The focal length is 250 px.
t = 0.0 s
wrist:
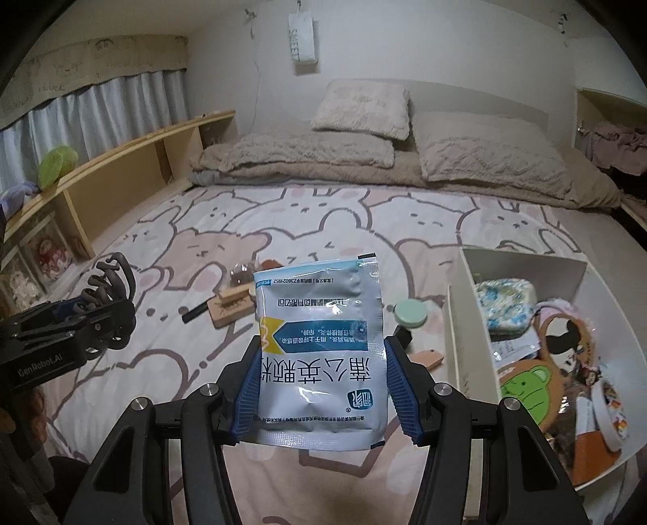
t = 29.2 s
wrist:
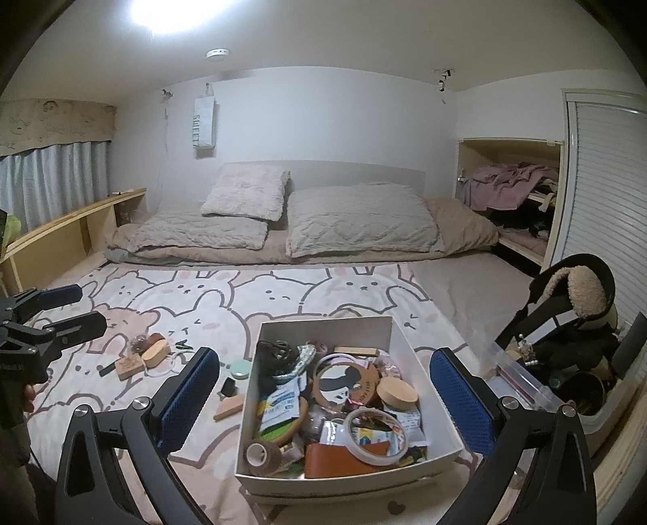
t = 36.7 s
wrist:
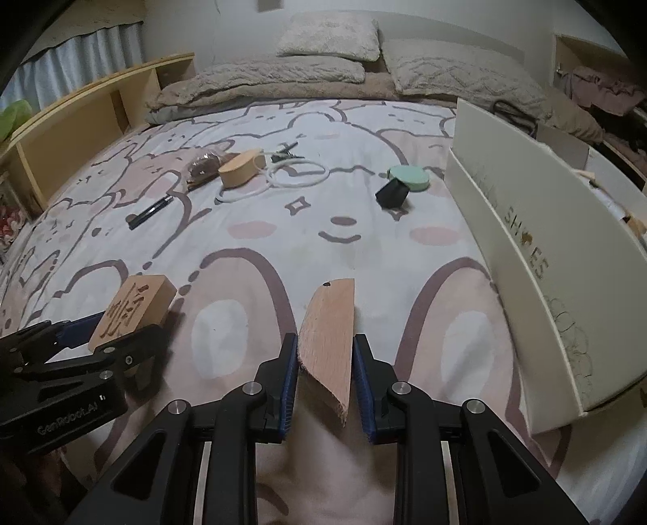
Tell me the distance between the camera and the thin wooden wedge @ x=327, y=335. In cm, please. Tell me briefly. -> 11.7 centimeters from the camera.
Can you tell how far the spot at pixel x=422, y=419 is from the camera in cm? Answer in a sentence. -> I'd say 6.0 centimeters.
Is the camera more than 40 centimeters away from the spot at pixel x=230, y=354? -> no
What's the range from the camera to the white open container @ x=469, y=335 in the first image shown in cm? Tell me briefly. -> Around 22.4 centimeters.
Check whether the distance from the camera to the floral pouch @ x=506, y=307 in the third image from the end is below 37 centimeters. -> yes
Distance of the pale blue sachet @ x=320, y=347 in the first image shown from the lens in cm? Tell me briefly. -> About 10.8 centimeters.
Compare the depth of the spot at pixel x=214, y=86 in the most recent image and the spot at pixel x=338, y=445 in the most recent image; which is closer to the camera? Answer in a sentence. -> That's the spot at pixel x=338, y=445 in the most recent image.
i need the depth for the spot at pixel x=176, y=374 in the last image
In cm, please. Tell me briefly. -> Roughly 13.5 centimeters.
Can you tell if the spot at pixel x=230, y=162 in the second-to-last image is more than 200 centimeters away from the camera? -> no
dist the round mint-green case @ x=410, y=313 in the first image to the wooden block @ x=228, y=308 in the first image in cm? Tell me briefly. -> Close to 28.5 centimeters.
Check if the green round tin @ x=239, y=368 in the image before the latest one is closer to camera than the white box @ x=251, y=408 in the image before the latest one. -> no
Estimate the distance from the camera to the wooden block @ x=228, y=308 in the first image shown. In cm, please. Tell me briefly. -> Roughly 38.6 centimeters from the viewpoint.
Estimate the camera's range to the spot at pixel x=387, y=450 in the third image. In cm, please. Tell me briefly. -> Estimated at 10.4 centimeters.
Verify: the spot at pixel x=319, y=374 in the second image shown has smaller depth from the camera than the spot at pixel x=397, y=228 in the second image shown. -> yes
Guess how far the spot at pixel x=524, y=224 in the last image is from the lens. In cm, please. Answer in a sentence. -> I'd estimate 13.0 centimeters.
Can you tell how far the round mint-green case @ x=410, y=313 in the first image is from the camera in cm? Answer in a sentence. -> I'd estimate 35.1 centimeters.
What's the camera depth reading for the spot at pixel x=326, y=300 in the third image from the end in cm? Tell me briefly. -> 11.9 centimeters from the camera.
